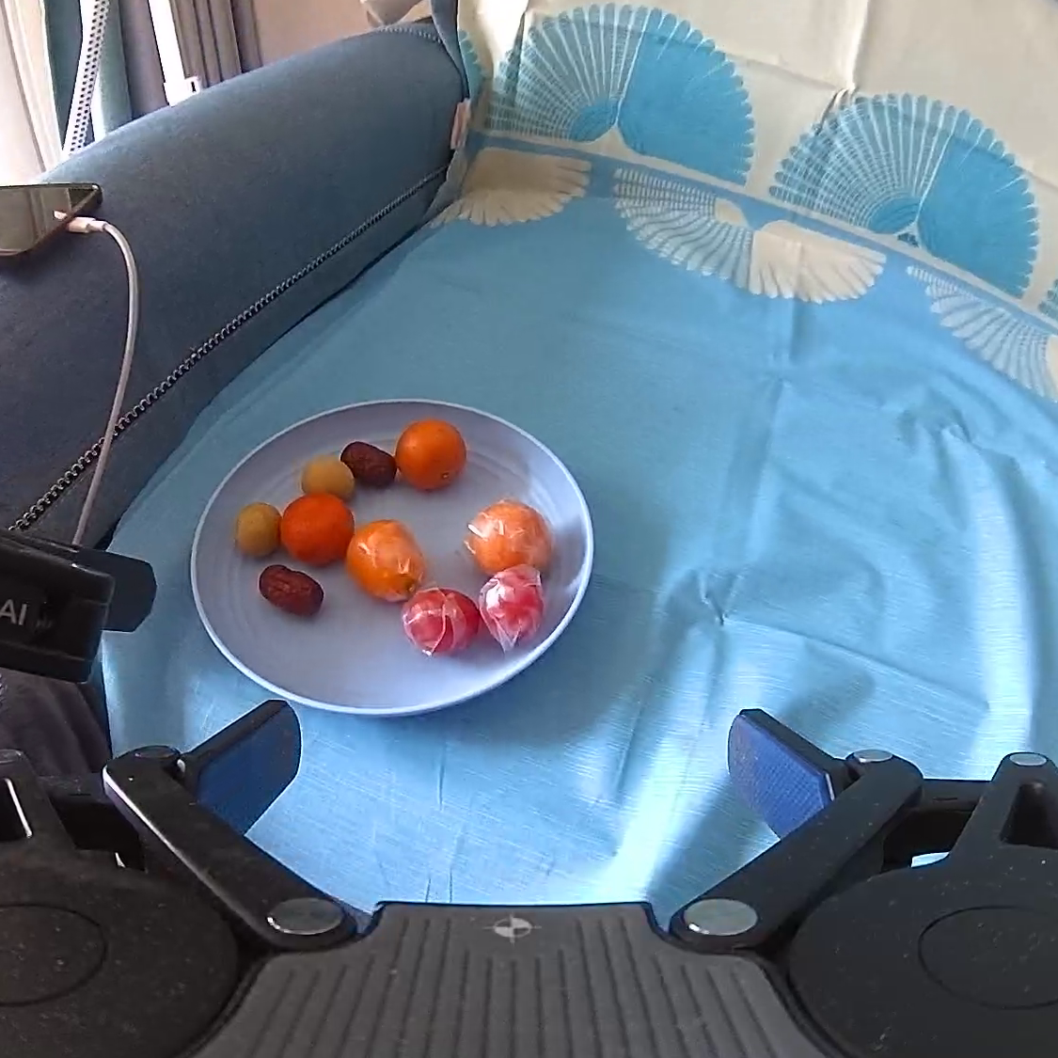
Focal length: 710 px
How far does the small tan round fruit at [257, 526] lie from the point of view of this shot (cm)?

34 cm

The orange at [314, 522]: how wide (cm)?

4 cm

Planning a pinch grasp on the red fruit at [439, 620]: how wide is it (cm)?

3 cm

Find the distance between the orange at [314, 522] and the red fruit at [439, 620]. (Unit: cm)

9 cm

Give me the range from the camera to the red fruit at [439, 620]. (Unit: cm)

31 cm

